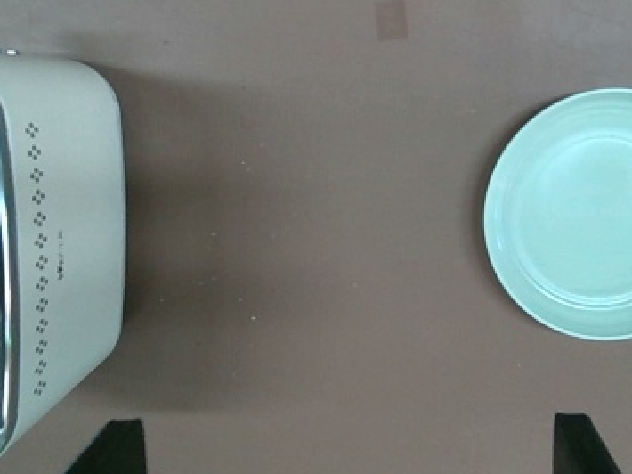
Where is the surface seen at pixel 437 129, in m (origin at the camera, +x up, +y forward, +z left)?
(0.085, 0.536, -0.096)

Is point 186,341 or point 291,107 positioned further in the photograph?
point 186,341

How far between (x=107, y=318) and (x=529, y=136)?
347 millimetres

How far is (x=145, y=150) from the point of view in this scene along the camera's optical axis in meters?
0.565

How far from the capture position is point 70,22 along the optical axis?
21.68 inches

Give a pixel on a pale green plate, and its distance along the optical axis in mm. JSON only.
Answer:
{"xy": [611, 214], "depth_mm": 527}

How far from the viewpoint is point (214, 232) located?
0.573 meters

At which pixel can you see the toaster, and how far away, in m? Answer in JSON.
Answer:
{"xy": [36, 253], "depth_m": 0.428}

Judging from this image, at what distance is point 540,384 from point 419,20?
0.314m

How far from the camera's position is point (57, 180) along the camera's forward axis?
1.468ft

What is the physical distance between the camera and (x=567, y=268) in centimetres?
53.8

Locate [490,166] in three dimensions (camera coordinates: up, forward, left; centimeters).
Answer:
(5.6, 53.7, -13.9)

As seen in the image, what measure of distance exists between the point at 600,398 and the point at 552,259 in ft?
0.426

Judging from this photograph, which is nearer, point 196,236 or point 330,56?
point 330,56

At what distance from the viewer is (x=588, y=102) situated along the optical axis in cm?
50.2

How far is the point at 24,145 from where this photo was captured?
0.409 m

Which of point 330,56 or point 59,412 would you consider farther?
point 59,412

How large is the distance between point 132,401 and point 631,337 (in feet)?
1.353

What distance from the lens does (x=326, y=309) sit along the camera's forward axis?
1.891 feet
